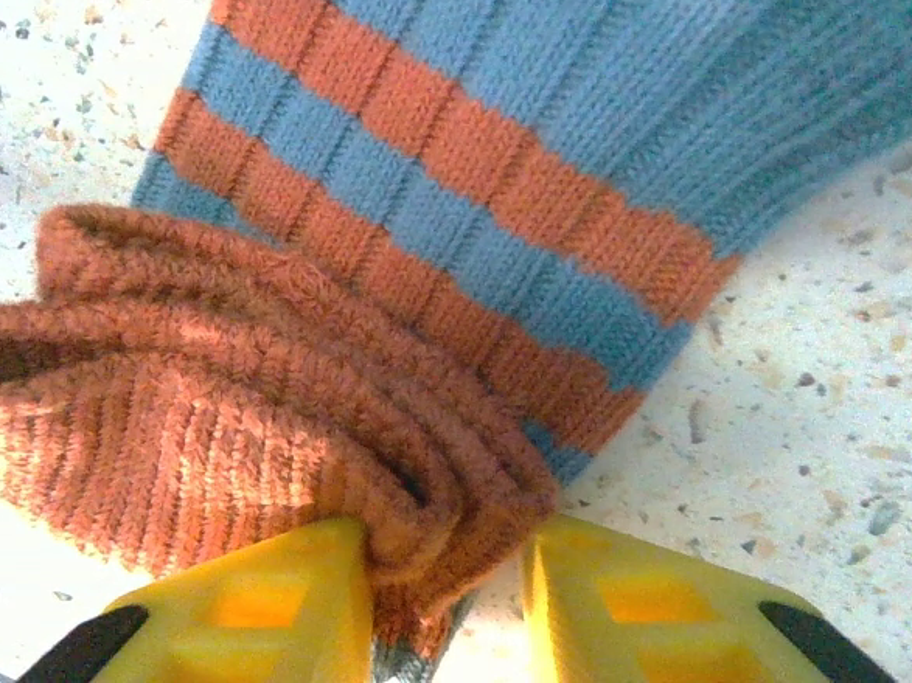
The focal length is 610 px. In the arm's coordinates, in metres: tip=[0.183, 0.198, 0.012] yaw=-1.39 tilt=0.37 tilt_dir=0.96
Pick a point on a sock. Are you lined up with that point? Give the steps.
Sock: pixel (533, 143)
Where the gripper would land: (449, 542)
Offset right in the picture: about 0.013 m
Offset up in the picture: about 0.058 m
Picture right, in the arm's axes = (cos(yaw), sin(yaw)) = (cos(-1.39), sin(-1.39)) = (0.180, -0.984)
Picture up, in the arm's axes = (-sin(yaw), cos(yaw)) = (0.984, 0.180)
Move = offset right * picture right + offset up * picture up = 0.013 * (0.180, -0.984) + 0.058 * (0.984, 0.180) = (0.059, -0.002) m
Target = tip + move = (0.183, 0.198) + (0.059, -0.002) = (0.242, 0.196) m
Length of the move = sqrt(0.059^2 + (-0.002)^2) = 0.059 m
Lined up (within 0.02 m)? 0.059 >= 0.02, so no
